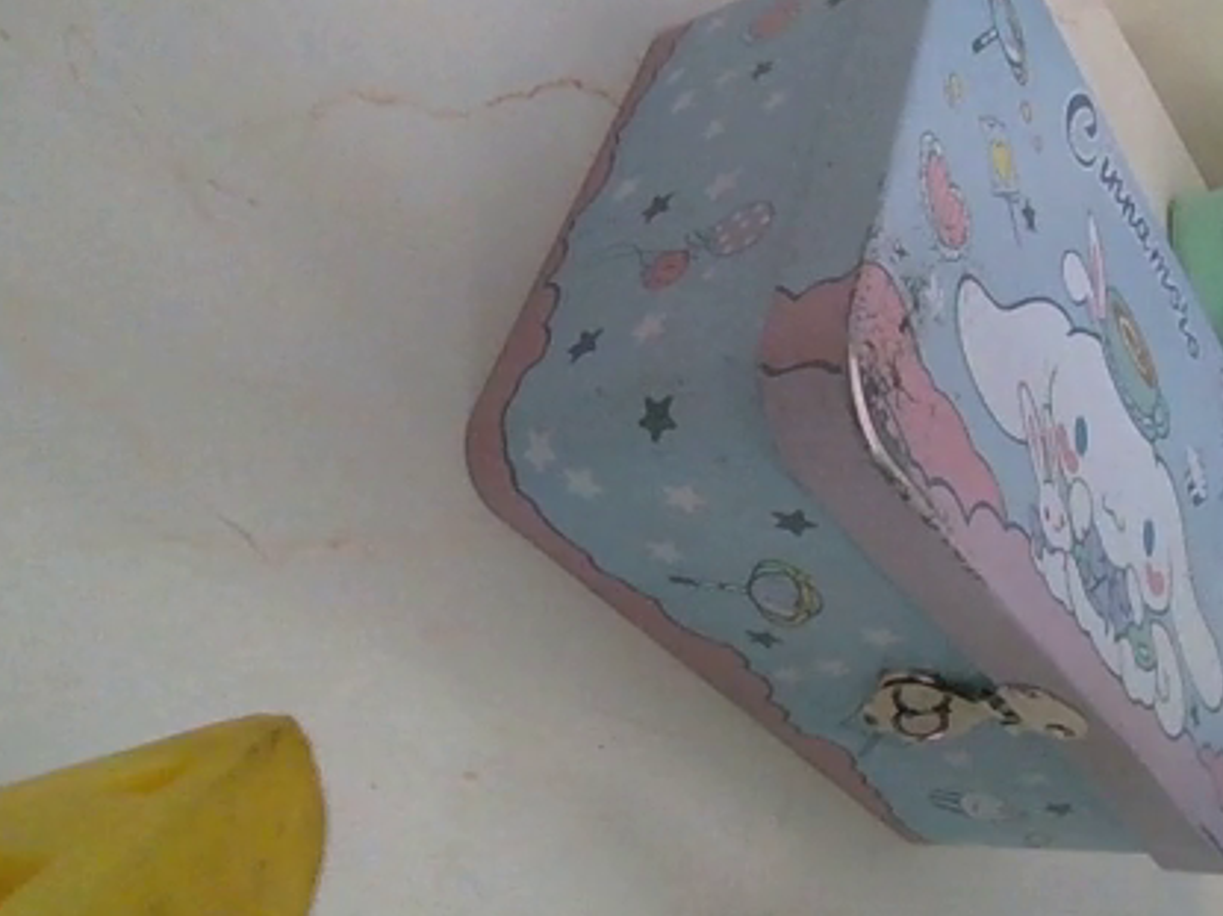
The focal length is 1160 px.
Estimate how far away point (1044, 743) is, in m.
0.208
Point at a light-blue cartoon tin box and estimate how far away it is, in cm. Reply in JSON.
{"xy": [864, 396], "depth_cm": 14.7}
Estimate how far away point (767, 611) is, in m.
0.193
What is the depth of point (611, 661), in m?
0.206
